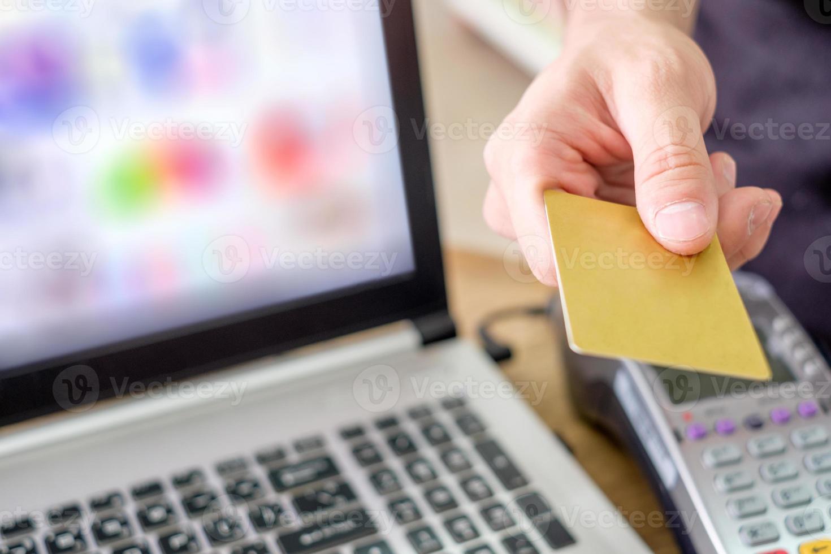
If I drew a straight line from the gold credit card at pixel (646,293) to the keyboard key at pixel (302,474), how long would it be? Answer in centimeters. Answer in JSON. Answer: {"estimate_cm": 15.2}
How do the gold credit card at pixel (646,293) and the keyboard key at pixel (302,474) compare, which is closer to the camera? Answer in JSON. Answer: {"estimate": "gold credit card"}
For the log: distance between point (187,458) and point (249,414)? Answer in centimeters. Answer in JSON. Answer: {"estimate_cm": 3.3}
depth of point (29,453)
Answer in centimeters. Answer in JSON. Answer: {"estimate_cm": 48.6}
